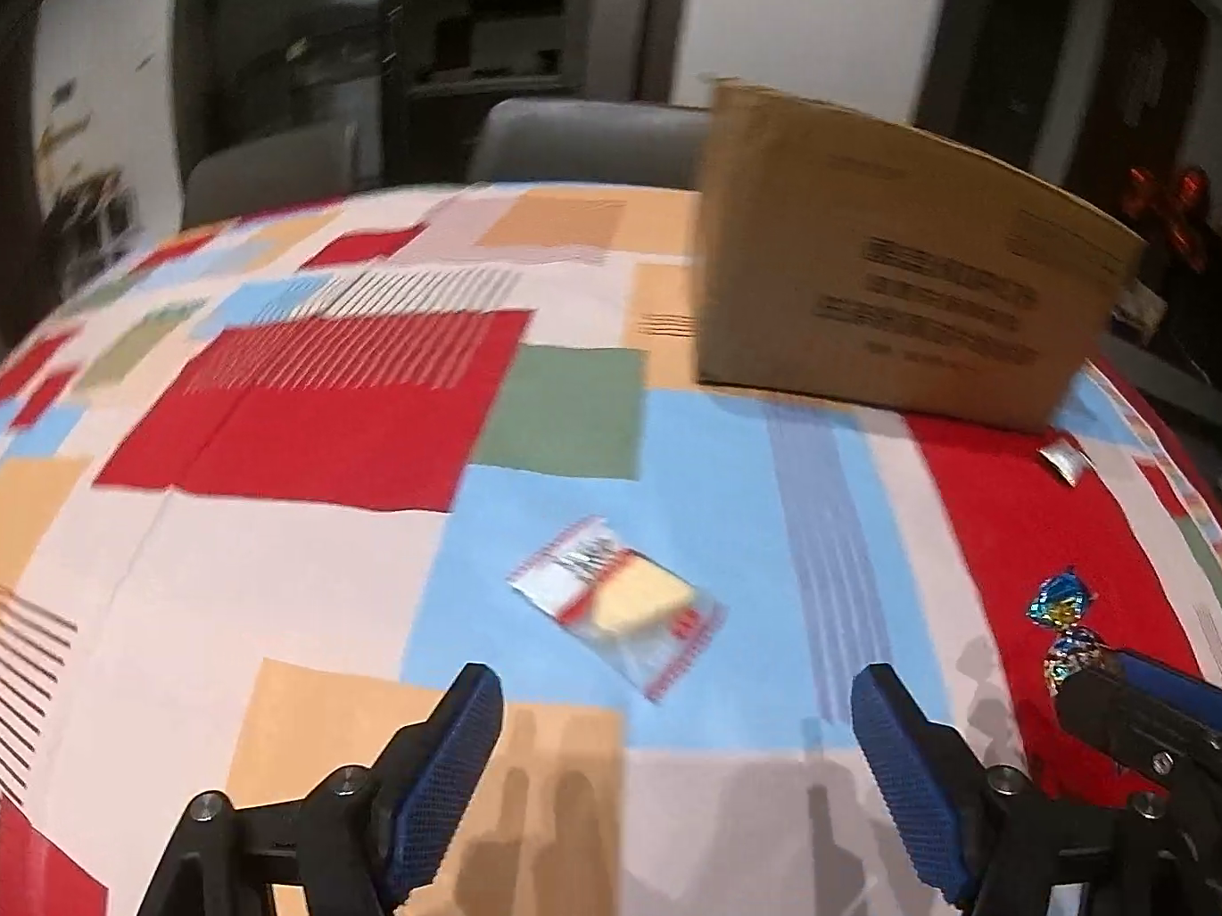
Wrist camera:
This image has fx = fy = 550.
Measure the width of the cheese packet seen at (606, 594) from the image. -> 0.036 m
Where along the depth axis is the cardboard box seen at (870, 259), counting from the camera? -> 0.219 m
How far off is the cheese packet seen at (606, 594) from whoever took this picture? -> 0.178 m
